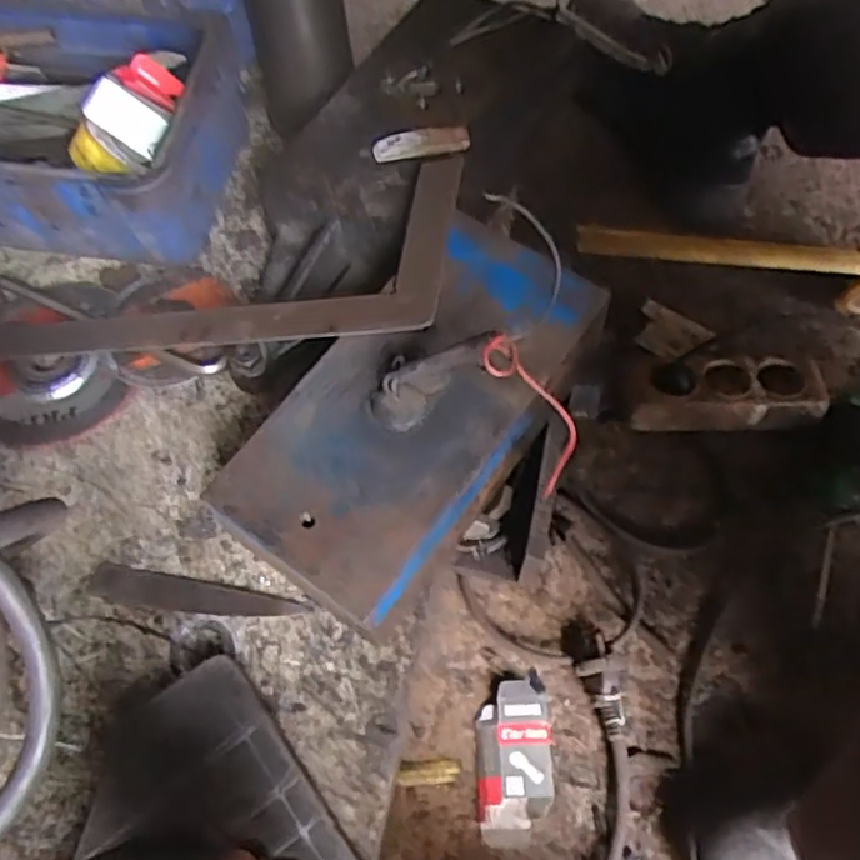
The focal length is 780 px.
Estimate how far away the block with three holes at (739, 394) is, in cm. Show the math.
Edges: (624, 397), (829, 395)
Real size ≈ 17.6 cm
Size in pixels = √((829 − 624)² + (397 − 395)²) = 205 px
Distance from the camera = focal length × real size ÷ size in pixels = 780 × 17.6 ÷ 205 = 67.0 cm
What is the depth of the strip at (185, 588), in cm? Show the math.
Edges: (89, 576), (303, 614)
Real size ≈ 9.0 cm
Size in pixels = √((303 − 89)² + (614 − 576)²) = 217 px
Distance from the camera = focal length × real size ÷ size in pixels = 780 × 9.0 ÷ 217 = 32.4 cm
